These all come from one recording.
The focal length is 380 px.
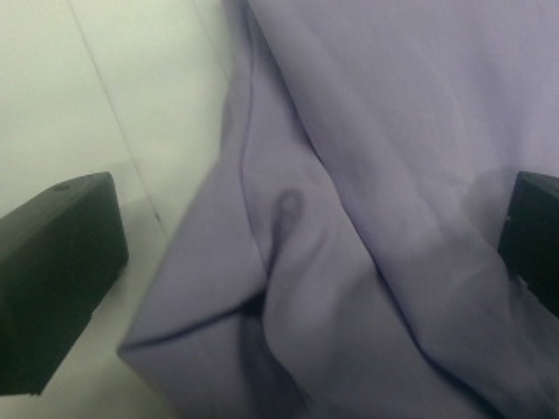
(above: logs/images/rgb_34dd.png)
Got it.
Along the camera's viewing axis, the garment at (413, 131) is 3.4 inches out.
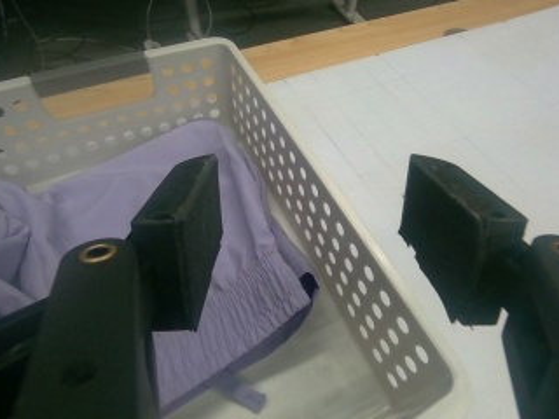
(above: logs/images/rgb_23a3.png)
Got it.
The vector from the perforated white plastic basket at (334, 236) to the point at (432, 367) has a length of 3.3 inches.
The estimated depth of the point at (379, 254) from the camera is 7.2 inches.
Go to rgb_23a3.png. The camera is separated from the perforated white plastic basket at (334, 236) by 8.6 inches.
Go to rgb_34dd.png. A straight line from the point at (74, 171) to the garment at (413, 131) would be 3.2 inches long.
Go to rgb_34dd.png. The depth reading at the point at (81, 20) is 4.0 inches.
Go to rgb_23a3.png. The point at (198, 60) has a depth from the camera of 11.7 inches.
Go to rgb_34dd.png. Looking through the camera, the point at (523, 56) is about 3.5 inches away.
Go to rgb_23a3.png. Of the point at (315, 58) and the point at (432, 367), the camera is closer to the point at (432, 367).
